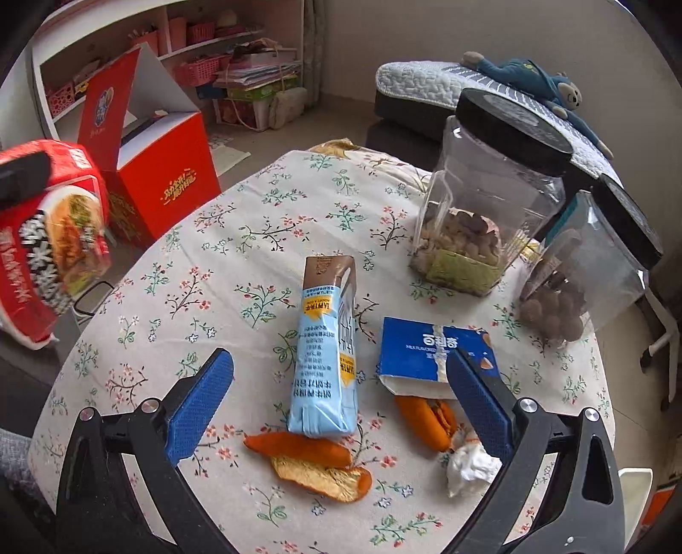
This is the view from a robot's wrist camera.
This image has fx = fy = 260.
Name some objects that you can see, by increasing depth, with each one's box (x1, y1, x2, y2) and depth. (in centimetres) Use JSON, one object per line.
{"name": "light blue milk carton", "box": [288, 256, 357, 438], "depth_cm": 13.0}
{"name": "crumpled white tissue", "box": [447, 432, 502, 498], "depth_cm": 13.3}
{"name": "orange bread piece", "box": [271, 456, 372, 503], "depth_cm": 13.8}
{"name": "clear plastic jar", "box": [411, 89, 572, 296], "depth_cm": 13.9}
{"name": "orange bread piece", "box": [244, 431, 352, 468], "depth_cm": 14.4}
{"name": "orange bread piece", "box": [394, 395, 456, 452], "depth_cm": 15.3}
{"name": "blue snack box", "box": [379, 317, 497, 399], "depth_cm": 17.2}
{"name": "white quilted mattress", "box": [376, 61, 620, 183], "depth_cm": 35.6}

